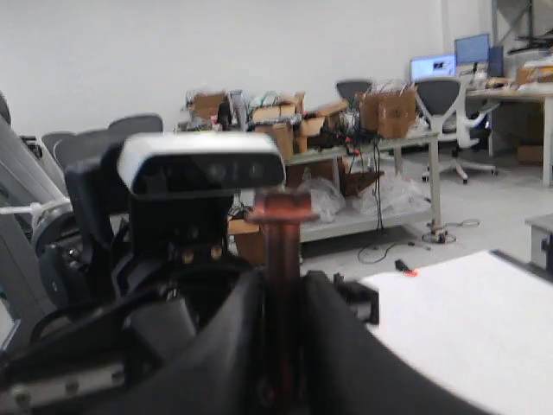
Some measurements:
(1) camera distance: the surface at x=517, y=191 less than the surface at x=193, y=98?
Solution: yes
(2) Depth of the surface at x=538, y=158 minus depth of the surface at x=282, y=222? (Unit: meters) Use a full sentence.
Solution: How much farther the surface at x=538, y=158 is than the surface at x=282, y=222 from the camera: 4.01 meters.
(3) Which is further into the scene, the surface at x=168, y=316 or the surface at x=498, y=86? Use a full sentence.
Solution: Looking at the surface at x=168, y=316 and the surface at x=498, y=86, the one further back is the surface at x=498, y=86.
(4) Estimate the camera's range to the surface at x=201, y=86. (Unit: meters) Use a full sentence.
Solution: The distance between the lens and the surface at x=201, y=86 is 4.37 meters.
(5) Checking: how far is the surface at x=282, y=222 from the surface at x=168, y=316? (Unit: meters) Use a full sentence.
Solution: The Euclidean distance from the surface at x=282, y=222 to the surface at x=168, y=316 measures 0.07 meters.
